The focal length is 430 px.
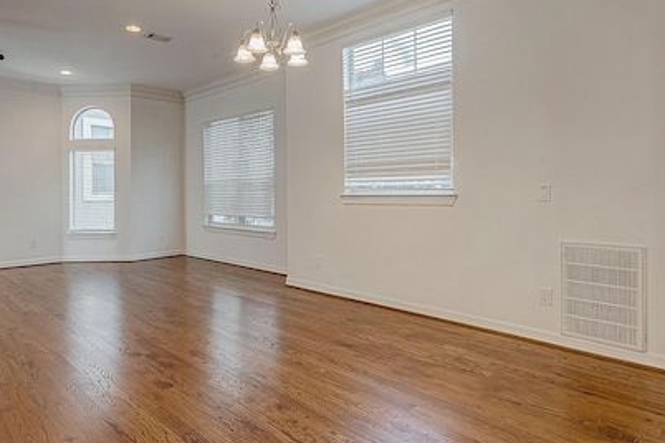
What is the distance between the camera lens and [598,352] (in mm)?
3282

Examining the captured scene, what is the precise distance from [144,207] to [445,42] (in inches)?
215

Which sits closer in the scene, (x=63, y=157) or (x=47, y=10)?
(x=47, y=10)

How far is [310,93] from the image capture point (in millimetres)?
4835

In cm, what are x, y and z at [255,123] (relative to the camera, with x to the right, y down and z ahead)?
(-117, -147, 621)

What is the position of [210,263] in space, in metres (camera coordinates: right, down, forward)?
(-1.99, 0.66, 6.81)

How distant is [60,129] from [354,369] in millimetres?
6450

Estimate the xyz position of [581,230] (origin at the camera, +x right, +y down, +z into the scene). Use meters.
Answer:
(1.71, 0.04, 3.30)

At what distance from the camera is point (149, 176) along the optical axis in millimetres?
7052

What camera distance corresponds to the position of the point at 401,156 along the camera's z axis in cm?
418

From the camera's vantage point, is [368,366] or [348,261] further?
[348,261]

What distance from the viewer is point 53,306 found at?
410 cm

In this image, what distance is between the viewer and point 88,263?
663 centimetres

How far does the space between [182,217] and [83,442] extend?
600 cm

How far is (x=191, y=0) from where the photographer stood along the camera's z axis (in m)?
3.76

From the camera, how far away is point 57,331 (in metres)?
3.39

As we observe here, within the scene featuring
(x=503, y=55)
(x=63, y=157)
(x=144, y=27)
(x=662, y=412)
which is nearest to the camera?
(x=662, y=412)

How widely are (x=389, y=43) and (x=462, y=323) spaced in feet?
8.68

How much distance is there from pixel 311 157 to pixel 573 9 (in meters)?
2.69

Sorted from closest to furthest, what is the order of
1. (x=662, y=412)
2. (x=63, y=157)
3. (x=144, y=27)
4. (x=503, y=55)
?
(x=662, y=412), (x=503, y=55), (x=144, y=27), (x=63, y=157)

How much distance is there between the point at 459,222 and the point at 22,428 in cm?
331

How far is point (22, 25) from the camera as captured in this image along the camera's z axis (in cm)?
405

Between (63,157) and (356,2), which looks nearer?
(356,2)
